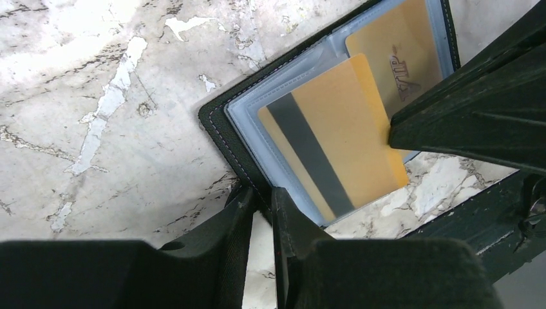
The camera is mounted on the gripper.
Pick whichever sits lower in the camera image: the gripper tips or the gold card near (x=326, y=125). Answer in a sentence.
The gripper tips are lower in the camera image.
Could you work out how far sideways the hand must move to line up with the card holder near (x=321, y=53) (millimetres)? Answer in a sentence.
The off-center distance of the card holder near (x=321, y=53) from the gripper centerline is 31 millimeters right.
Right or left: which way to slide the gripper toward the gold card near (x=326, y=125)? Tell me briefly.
The gold card near (x=326, y=125) lies to the gripper's right.
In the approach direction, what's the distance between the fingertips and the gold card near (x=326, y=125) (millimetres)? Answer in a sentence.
Counting only the direction the gripper points, the gold card near (x=326, y=125) is ahead of the jaw tips by 17 millimeters.
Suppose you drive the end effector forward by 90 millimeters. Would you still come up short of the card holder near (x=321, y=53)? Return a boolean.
False
